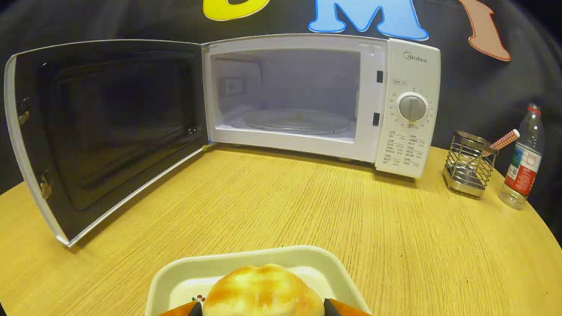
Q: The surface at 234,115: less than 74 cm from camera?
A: yep
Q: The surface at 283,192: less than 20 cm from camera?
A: nope
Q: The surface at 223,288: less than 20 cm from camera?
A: yep
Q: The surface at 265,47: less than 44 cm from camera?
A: yep
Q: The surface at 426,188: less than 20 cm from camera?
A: nope
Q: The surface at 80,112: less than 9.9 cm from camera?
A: nope
